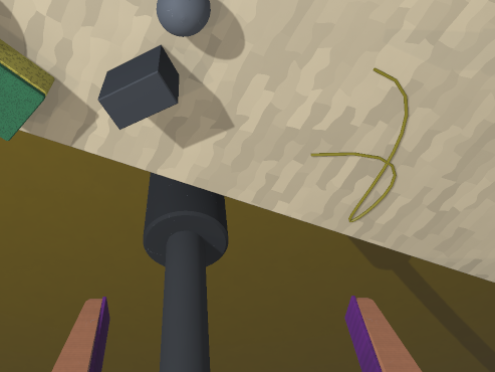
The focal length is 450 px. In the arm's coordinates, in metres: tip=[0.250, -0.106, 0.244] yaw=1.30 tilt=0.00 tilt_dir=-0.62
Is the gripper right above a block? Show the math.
Block: pixel (140, 87)
Going straight down, the gripper lands at: (203, 9)
Offset right in the picture: about -0.047 m
Offset up in the picture: about -0.054 m
Picture right, in the arm's axes = (cos(yaw), sin(yaw)) = (cos(1.30), sin(1.30)) = (0.267, 0.964)
Picture up, in the arm's axes = (-sin(yaw), cos(yaw)) = (-0.964, 0.267)
Move = offset right * picture right + offset up * picture up = -0.047 * (0.267, 0.964) + (-0.054) * (-0.964, 0.267) = (0.040, -0.060) m
New position = tip + move = (0.250, -0.106) + (0.040, -0.060) = (0.290, -0.166) m
Length of the move = sqrt(0.040^2 + (-0.060)^2) = 0.072 m
Lined up (within 0.02 m)? 0.072 >= 0.02, so no
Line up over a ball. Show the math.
Ball: pixel (183, 8)
Going straight down, the gripper lands at: (203, 9)
Offset right in the picture: about -0.014 m
Offset up in the picture: about 0.003 m
Picture right, in the arm's axes = (cos(yaw), sin(yaw)) = (cos(1.30), sin(1.30)) = (0.267, 0.964)
Picture up, in the arm's axes = (-sin(yaw), cos(yaw)) = (-0.964, 0.267)
Move = offset right * picture right + offset up * picture up = -0.014 * (0.267, 0.964) + 0.003 * (-0.964, 0.267) = (-0.007, -0.013) m
New position = tip + move = (0.250, -0.106) + (-0.007, -0.013) = (0.243, -0.119) m
Length of the move = sqrt((-0.007)^2 + (-0.013)^2) = 0.015 m
Already lined up (within 0.02 m)? 0.015 < 0.02, so yes
